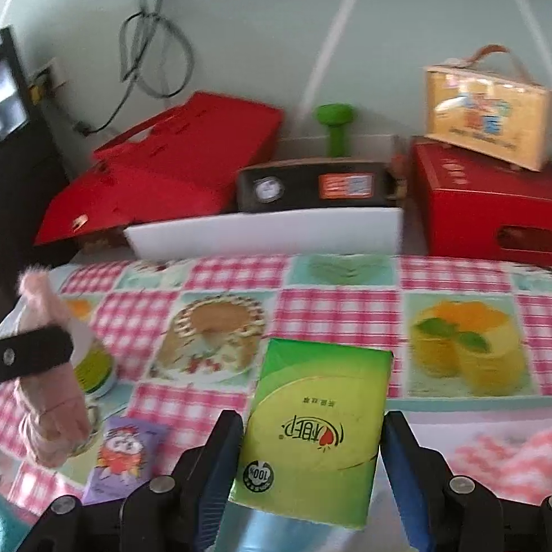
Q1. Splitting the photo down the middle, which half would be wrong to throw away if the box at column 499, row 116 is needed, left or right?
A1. right

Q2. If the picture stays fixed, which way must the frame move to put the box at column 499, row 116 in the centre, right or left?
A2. right

